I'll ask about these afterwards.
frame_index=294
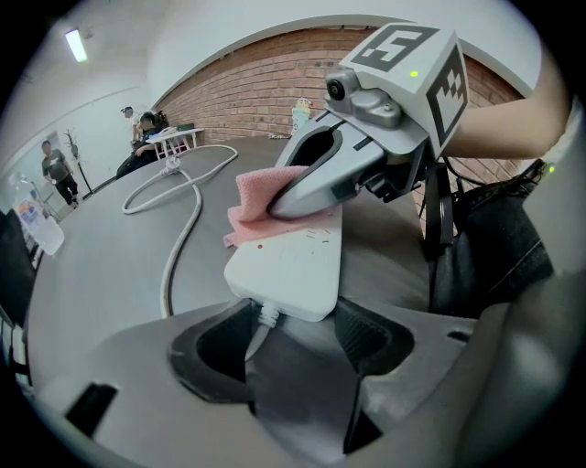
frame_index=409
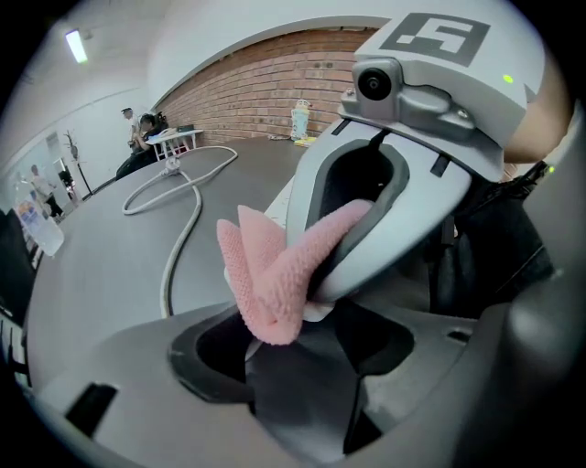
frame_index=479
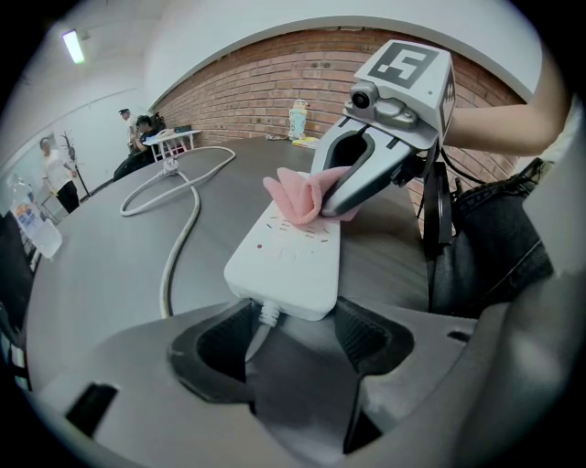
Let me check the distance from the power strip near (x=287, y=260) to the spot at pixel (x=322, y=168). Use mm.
100
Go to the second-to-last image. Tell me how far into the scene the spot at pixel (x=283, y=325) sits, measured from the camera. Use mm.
69
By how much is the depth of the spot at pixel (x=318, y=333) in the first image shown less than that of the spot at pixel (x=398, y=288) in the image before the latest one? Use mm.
29
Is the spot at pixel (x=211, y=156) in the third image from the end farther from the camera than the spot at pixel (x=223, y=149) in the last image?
No
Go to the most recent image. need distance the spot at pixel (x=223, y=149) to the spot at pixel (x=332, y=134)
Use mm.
507
